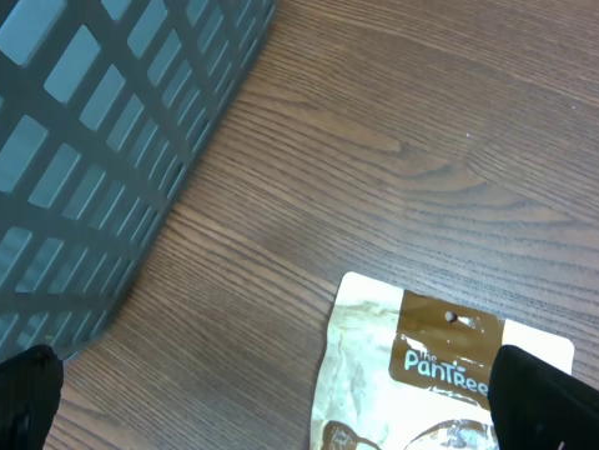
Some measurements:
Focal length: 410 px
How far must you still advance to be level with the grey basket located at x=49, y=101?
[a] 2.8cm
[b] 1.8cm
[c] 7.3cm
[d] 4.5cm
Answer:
c
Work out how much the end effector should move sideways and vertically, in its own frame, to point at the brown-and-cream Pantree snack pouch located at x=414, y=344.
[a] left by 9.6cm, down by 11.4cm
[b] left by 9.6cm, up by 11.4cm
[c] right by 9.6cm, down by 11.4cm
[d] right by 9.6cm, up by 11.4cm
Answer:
c
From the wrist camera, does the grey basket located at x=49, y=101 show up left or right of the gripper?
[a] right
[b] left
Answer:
b
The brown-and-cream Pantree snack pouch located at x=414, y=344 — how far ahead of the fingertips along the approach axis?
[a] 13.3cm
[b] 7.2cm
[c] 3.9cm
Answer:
a
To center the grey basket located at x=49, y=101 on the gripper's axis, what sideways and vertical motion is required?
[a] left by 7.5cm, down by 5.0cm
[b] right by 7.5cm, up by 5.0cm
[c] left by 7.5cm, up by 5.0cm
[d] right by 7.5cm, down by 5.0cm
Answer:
c
